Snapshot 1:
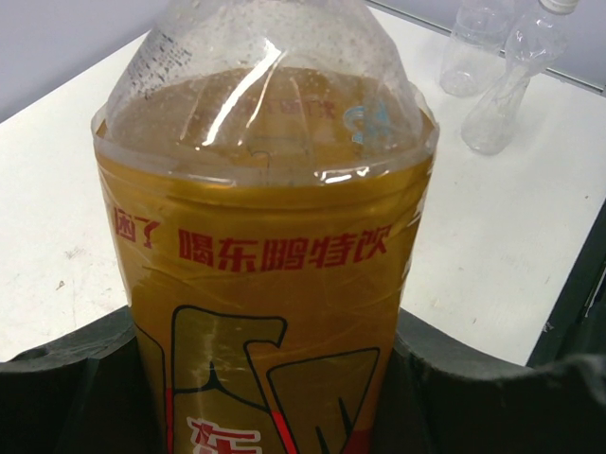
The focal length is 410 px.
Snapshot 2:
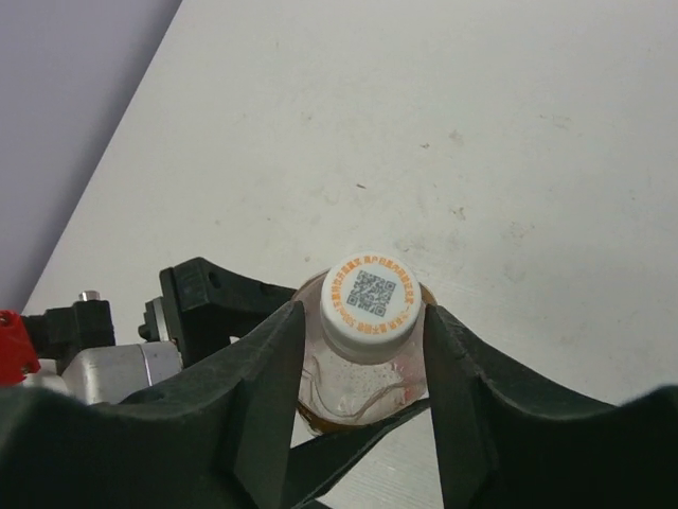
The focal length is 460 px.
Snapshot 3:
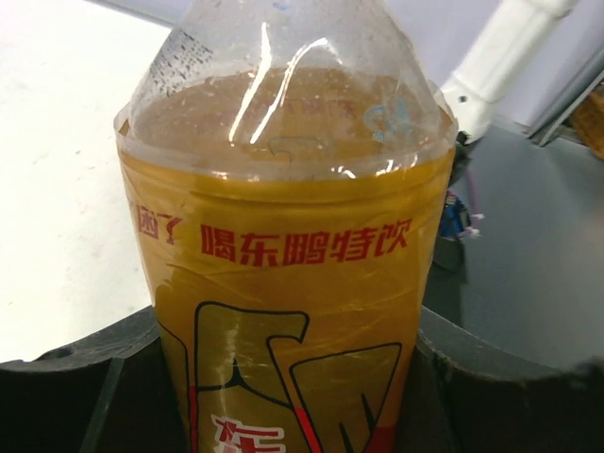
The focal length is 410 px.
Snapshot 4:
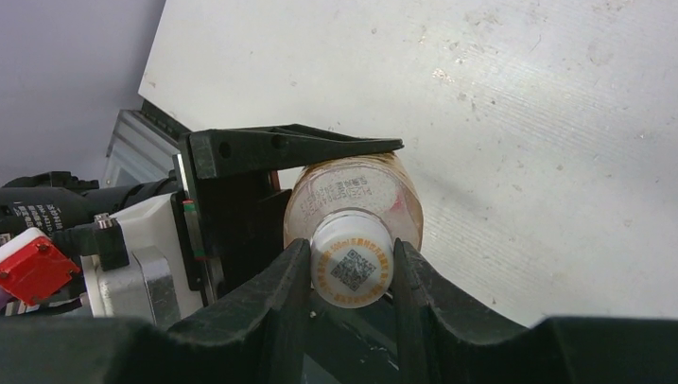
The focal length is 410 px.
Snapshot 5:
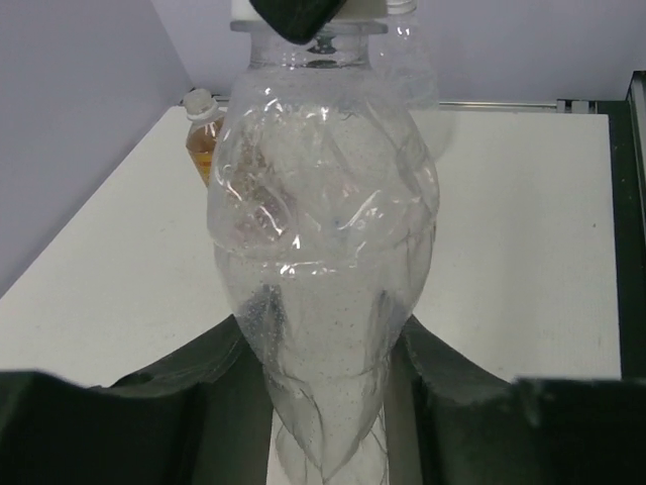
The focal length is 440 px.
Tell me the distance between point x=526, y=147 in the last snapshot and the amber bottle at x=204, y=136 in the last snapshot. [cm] 38.6 cm
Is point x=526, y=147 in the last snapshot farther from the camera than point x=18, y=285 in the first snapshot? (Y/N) Y
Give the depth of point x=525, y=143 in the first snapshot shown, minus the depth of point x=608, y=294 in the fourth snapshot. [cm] 16.2 cm
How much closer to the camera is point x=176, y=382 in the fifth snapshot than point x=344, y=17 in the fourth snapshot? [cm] 43.2 cm
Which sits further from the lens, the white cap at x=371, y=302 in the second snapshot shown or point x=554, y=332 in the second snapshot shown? point x=554, y=332 in the second snapshot shown
